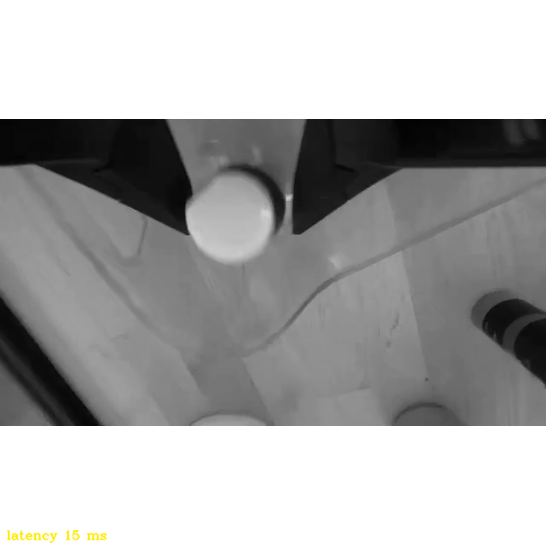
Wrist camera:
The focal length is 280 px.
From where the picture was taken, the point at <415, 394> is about 23.3 cm away.
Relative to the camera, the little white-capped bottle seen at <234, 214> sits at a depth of 8.3 cm.
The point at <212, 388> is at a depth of 23.9 cm.
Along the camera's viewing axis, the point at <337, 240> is 18.7 cm out.
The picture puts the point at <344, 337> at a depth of 21.5 cm.
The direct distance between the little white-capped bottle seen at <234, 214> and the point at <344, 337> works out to 16.4 cm.
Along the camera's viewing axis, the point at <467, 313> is 20.3 cm out.
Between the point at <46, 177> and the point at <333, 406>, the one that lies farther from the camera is the point at <333, 406>.
